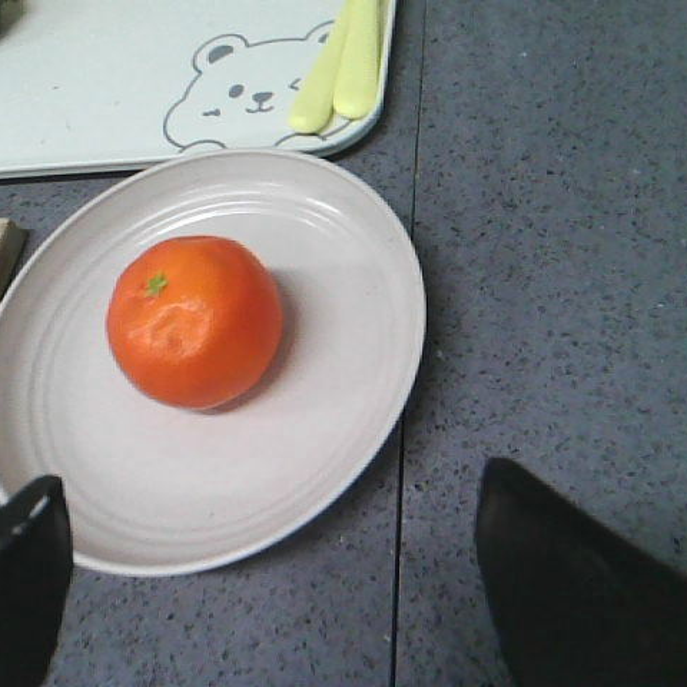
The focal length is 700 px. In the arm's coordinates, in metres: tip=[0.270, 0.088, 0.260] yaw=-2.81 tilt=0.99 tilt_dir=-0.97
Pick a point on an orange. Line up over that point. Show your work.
Orange: pixel (193, 315)
Spot straight below the gripper: (449, 644)
Offset right in the picture: about -0.063 m
Offset up in the picture: about 0.106 m
Picture right, in the arm's axes = (cos(yaw), sin(yaw)) = (cos(-2.81), sin(-2.81)) = (-0.946, -0.326)
Picture up, in the arm's axes = (-sin(yaw), cos(yaw)) = (0.326, -0.946)
Move = offset right * picture right + offset up * picture up = -0.063 * (-0.946, -0.326) + 0.106 * (0.326, -0.946) = (0.094, -0.080) m
New position = tip + move = (0.270, 0.088) + (0.094, -0.080) = (0.364, 0.008) m
Length of the move = sqrt(0.094^2 + (-0.080)^2) = 0.123 m
Lined up already (within 0.02 m)? 0.123 >= 0.02, so no
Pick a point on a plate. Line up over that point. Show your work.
Plate: pixel (175, 493)
Spot straight below the gripper: (449, 644)
Offset right in the picture: about -0.096 m
Offset up in the picture: about 0.062 m
Picture right, in the arm's axes = (cos(yaw), sin(yaw)) = (cos(-2.81), sin(-2.81)) = (-0.946, -0.326)
Picture up, in the arm's axes = (-sin(yaw), cos(yaw)) = (0.326, -0.946)
Move = offset right * picture right + offset up * picture up = -0.096 * (-0.946, -0.326) + 0.062 * (0.326, -0.946) = (0.111, -0.027) m
New position = tip + move = (0.270, 0.088) + (0.111, -0.027) = (0.381, 0.061) m
Length of the move = sqrt(0.111^2 + (-0.027)^2) = 0.114 m
Lined up already (within 0.02 m)? 0.114 >= 0.02, so no
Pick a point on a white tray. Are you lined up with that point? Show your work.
White tray: pixel (86, 85)
Spot straight below the gripper: (449, 644)
Offset right in the picture: about -0.167 m
Offset up in the picture: about 0.333 m
Picture right, in the arm's axes = (cos(yaw), sin(yaw)) = (cos(-2.81), sin(-2.81)) = (-0.946, -0.326)
Picture up, in the arm's axes = (-sin(yaw), cos(yaw)) = (0.326, -0.946)
Move = offset right * picture right + offset up * picture up = -0.167 * (-0.946, -0.326) + 0.333 * (0.326, -0.946) = (0.267, -0.261) m
New position = tip + move = (0.270, 0.088) + (0.267, -0.261) = (0.537, -0.173) m
Length of the move = sqrt(0.267^2 + (-0.261)^2) = 0.373 m
Lined up (within 0.02 m)? 0.373 >= 0.02, so no
